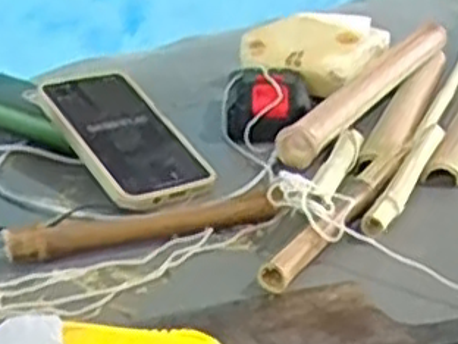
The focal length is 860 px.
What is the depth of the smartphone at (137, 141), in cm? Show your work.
Opposite edges: (67, 78), (177, 201)
Physical size across the view ≈ 13.2 cm
Apparent size = √((177 − 67)² + (201 − 78)²) = 165 px
Distance = focal length × physical size / apparent size = 860 × 13.2 / 165 = 68.8 cm
